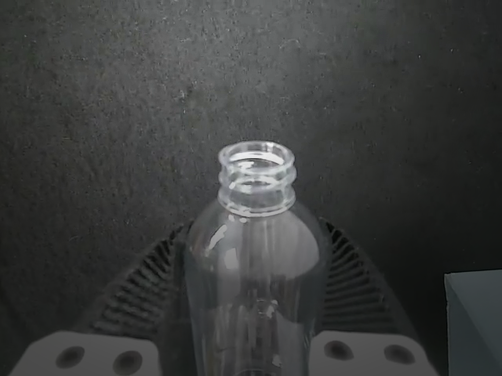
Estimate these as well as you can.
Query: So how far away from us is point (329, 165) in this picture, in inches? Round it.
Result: 9
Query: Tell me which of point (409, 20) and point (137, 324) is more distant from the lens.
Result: point (409, 20)
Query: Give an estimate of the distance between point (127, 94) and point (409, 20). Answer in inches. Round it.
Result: 7
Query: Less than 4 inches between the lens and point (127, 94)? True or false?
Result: false
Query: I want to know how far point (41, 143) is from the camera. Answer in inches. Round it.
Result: 9
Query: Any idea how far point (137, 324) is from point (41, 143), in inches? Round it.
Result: 7
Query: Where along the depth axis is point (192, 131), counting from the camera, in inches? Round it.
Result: 9
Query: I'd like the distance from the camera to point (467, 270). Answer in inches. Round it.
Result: 9
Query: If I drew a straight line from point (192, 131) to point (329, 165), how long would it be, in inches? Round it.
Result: 3
